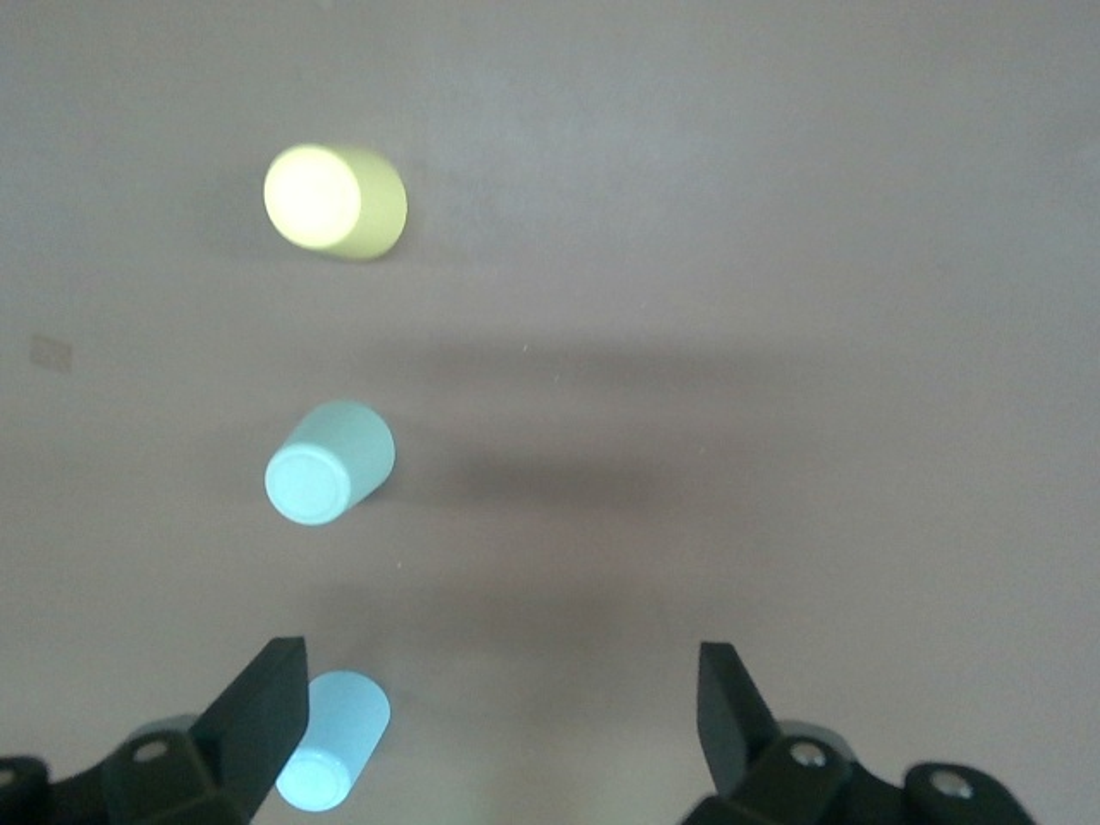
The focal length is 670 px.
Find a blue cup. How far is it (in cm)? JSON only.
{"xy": [337, 454], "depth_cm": 42.9}
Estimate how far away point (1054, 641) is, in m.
0.547
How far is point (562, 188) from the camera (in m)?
0.461
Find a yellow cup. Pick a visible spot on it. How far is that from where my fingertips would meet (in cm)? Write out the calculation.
Where the fingertips would meet: pixel (510, 657), depth ≈ 16.4 cm
Yellow cup: pixel (334, 198), depth ≈ 38.0 cm
Forward = object depth - fingertip depth = 38.0 - 16.4 = 21.6 cm
Right of the fingertips ≈ -11.5 cm
Down from the fingertips ≈ -18.4 cm
Straight-line distance = sqrt(forward^2 + right^2 + down^2) = sqrt(21.6^2 + (-11.5)^2 + (-18.4)^2) = 30.6 cm
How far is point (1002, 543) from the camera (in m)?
0.526
